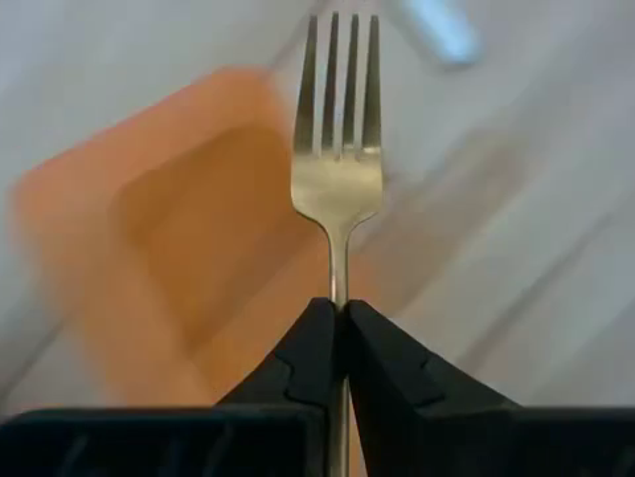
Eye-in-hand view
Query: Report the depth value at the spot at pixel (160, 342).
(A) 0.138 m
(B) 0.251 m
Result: B
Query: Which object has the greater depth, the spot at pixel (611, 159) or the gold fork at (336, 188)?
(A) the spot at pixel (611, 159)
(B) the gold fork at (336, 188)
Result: A
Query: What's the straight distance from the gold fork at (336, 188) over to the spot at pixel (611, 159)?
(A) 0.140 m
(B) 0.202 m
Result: B
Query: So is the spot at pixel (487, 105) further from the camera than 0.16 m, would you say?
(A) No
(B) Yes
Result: B
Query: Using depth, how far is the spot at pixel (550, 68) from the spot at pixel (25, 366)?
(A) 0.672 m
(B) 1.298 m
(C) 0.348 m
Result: C
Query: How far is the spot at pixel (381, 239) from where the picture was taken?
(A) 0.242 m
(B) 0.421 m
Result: A
